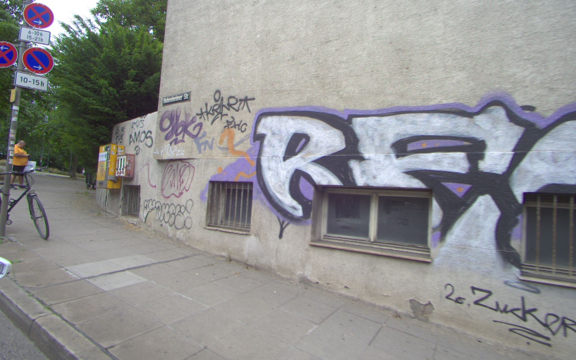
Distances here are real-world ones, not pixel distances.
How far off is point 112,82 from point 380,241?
7.16 meters

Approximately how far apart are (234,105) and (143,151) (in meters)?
2.72

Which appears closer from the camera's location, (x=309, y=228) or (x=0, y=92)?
(x=309, y=228)

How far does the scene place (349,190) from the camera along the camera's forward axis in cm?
409

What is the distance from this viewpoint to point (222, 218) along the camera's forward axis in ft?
17.3

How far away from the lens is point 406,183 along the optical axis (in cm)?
346

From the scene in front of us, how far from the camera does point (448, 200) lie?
3.22m

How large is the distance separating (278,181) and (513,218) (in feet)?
9.19

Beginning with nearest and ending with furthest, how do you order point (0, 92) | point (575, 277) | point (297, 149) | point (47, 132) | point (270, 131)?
point (575, 277) → point (297, 149) → point (270, 131) → point (0, 92) → point (47, 132)

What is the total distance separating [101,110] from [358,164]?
6.51 m

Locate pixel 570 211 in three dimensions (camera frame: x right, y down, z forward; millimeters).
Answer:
(2783, 220, 2935)

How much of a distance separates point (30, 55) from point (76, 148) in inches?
189

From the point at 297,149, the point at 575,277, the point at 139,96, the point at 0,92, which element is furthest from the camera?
the point at 0,92

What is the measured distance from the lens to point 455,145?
325cm

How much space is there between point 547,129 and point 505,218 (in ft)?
2.95

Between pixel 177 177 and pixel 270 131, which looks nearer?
pixel 270 131

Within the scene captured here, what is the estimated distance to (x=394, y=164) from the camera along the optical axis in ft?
11.6

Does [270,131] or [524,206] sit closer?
[524,206]

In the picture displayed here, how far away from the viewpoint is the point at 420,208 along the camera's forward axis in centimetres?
367

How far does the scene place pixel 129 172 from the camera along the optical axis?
6607 mm

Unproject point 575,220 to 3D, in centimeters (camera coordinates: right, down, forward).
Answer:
(282, 31, 291)

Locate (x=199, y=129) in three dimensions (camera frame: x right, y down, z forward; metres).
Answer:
(-1.61, -1.02, 5.34)

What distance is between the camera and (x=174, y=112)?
5.73 metres
